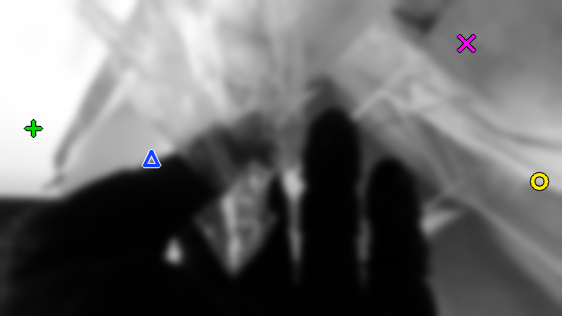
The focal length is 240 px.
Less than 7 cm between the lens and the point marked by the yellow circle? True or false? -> False.
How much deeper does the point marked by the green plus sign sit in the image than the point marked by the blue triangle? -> By about 29.1 cm.
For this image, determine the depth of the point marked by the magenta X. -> It's about 12.9 cm away.
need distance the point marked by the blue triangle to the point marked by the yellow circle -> Just about 85.2 cm.
